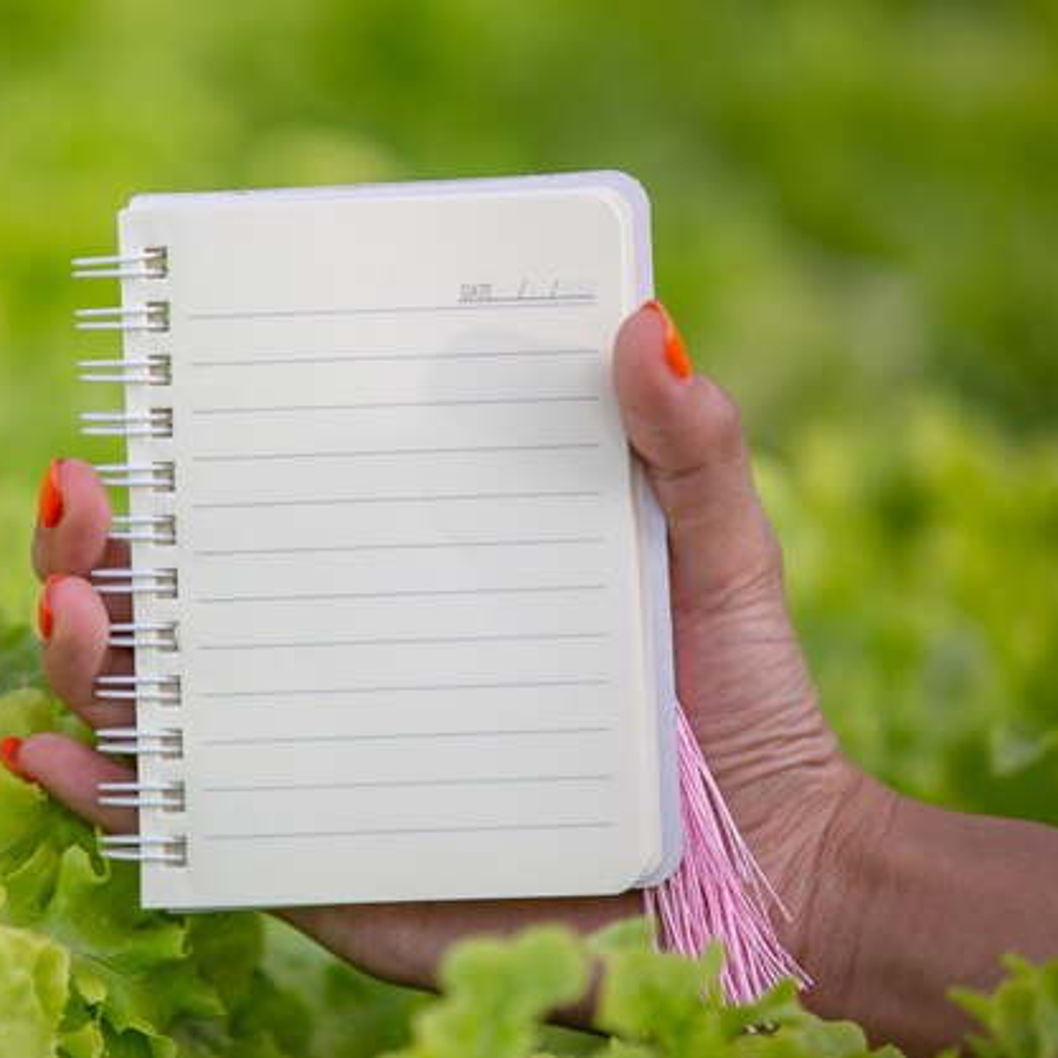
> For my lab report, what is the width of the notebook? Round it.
~11 cm.
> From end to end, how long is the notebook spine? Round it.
~12 cm.
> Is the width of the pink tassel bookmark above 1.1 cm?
Yes.
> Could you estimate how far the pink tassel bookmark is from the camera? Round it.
~61 cm.
